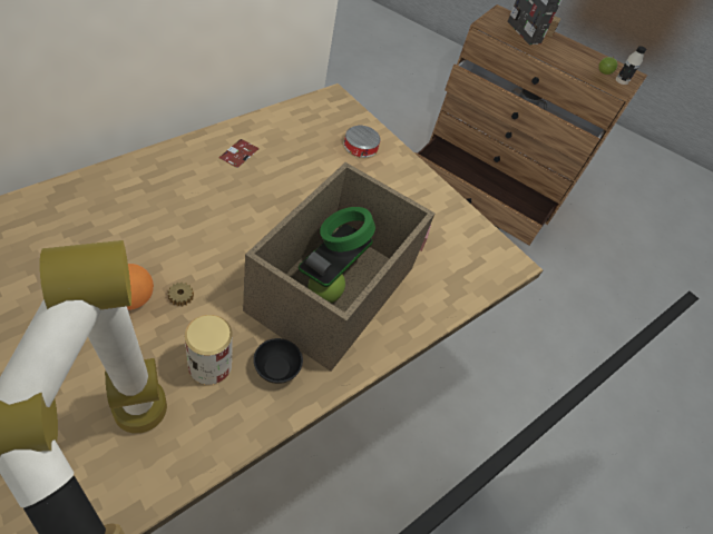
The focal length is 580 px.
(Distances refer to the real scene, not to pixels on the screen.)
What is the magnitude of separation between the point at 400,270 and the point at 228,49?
678 mm

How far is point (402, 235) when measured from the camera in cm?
113.0

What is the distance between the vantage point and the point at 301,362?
980 mm

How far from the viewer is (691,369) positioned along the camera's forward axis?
7.482ft

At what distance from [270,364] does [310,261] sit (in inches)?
7.61

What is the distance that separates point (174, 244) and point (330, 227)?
314 mm

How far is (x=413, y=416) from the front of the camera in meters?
1.947

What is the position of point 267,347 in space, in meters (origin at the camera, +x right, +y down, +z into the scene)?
(-0.155, 0.141, 1.000)

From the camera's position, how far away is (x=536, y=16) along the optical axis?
2187 millimetres

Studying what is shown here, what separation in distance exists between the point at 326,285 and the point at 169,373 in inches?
12.16

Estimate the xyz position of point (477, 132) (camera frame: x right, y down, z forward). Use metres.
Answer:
(0.527, -0.587, 2.545)

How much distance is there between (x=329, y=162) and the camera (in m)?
1.347

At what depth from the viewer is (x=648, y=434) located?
2.071 meters

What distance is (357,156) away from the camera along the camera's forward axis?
1371 millimetres

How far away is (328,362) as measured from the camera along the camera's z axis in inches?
39.35

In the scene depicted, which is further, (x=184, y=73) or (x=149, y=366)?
(x=184, y=73)

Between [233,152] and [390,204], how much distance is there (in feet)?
1.422

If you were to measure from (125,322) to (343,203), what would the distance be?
0.633 m

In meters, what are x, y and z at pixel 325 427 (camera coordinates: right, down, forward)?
(-0.100, 0.523, 1.866)
